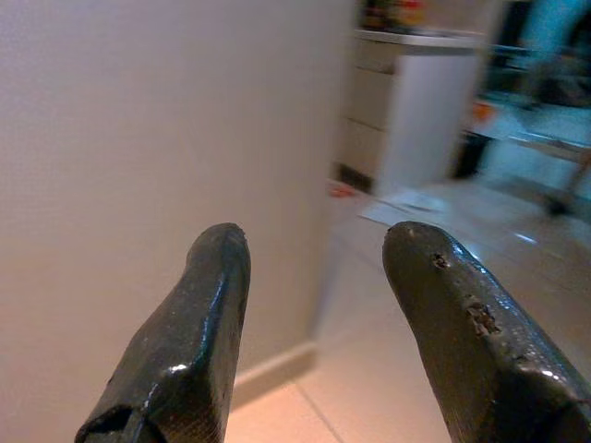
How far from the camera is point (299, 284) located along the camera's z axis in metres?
0.789

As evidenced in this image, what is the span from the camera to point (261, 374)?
82.7 centimetres

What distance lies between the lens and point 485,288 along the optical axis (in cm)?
6.8

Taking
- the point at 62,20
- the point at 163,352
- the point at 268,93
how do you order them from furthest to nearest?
the point at 268,93 → the point at 62,20 → the point at 163,352

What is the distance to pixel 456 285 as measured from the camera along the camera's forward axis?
7.0 centimetres

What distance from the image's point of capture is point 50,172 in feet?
1.390

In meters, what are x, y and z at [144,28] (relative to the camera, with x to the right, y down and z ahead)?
(-0.167, -0.210, 0.412)

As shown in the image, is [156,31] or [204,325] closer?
[204,325]

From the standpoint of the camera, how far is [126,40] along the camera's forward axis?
16.01 inches

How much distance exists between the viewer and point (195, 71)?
1.518ft

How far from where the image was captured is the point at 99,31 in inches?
15.37

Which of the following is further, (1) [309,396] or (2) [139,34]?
(1) [309,396]

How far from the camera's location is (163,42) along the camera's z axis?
0.429 meters

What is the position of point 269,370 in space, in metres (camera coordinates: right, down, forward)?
(-0.060, 0.339, 0.836)

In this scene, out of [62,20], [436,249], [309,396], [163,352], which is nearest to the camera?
[163,352]

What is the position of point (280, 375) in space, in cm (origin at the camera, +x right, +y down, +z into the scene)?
(-3.7, 35.9, 85.9)

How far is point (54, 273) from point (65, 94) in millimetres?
224

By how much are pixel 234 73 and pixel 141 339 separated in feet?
1.585

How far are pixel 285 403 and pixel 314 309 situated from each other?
8.98 inches

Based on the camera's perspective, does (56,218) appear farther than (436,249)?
Yes

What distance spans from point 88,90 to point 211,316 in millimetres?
436

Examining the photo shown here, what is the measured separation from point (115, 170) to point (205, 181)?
0.120 metres

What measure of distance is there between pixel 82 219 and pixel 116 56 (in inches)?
7.84
